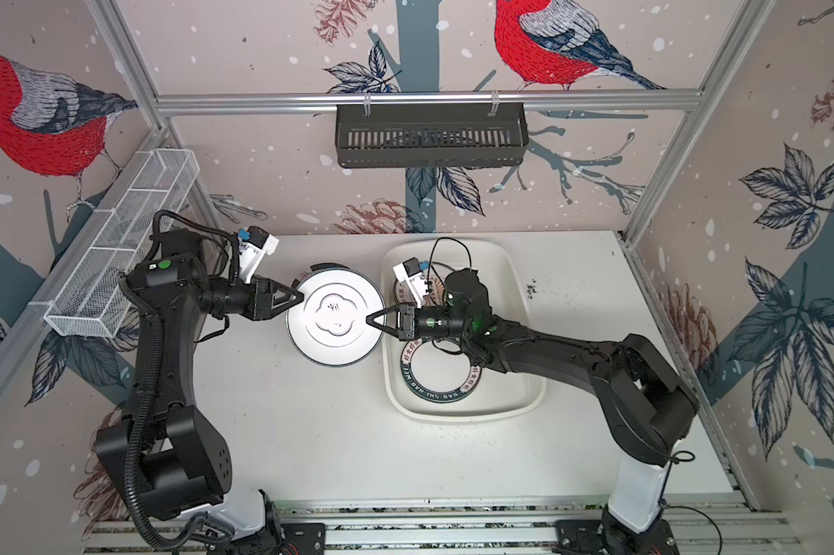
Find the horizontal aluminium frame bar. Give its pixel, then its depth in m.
(168, 103), 0.941 m
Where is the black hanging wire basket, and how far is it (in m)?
(366, 138), 0.955 m
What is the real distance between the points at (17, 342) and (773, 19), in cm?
135.7
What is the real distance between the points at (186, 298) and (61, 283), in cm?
28.6
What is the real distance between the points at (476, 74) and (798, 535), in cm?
105.4
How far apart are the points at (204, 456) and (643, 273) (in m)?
1.179
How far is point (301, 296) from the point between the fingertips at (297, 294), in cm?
2.1
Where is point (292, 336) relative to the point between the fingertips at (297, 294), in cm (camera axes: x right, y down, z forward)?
-0.9, 7.4, -0.2
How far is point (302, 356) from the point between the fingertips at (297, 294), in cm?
11.0
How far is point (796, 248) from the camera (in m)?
0.714
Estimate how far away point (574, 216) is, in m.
1.219
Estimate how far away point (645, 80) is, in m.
0.939
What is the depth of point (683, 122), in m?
0.987
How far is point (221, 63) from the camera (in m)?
0.901
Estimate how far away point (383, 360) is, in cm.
89.0
